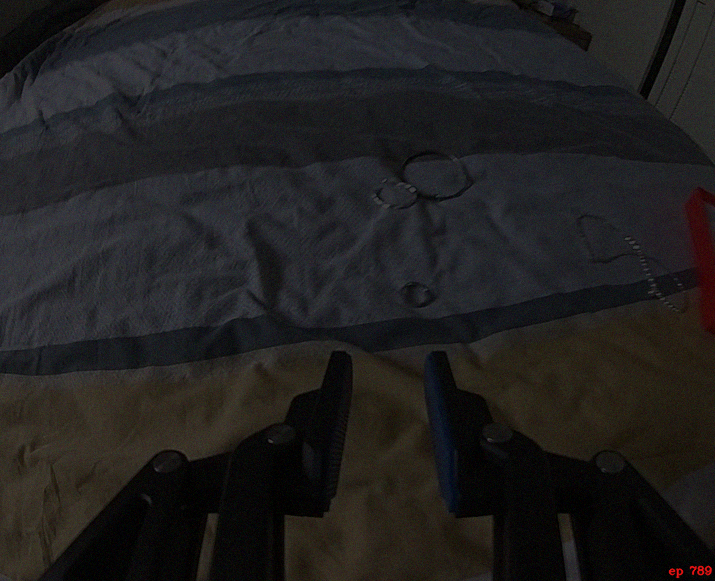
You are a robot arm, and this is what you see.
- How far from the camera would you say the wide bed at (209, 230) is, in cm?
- approximately 29.9 cm
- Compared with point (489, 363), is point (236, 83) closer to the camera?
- no
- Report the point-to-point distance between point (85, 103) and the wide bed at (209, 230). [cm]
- approximately 45.1 cm
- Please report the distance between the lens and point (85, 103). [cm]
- approximately 45.7 cm
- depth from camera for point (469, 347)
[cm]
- approximately 25.4 cm
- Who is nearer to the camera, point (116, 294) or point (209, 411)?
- point (209, 411)
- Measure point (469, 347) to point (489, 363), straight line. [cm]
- approximately 1.8 cm
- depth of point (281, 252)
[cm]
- approximately 29.3 cm
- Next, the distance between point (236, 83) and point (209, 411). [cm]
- approximately 45.5 cm
